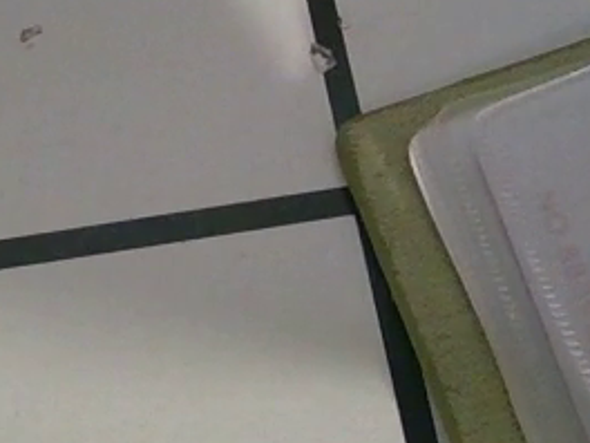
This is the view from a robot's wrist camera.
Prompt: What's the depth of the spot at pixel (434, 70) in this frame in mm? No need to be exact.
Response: 124

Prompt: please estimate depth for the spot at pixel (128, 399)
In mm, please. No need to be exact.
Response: 108

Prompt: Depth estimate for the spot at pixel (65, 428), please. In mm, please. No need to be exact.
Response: 106

